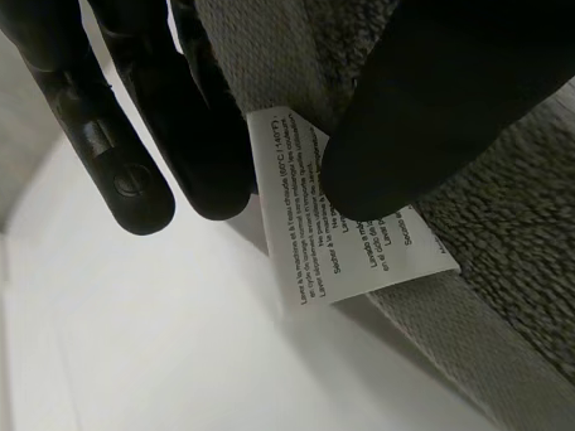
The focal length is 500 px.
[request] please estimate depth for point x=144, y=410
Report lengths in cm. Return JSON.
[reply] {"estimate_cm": 27.4}
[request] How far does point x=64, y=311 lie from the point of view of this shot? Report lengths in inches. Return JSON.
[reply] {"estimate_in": 15.8}
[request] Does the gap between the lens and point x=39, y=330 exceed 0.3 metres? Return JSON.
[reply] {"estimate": true}
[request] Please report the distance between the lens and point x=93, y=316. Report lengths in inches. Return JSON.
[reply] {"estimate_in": 14.3}
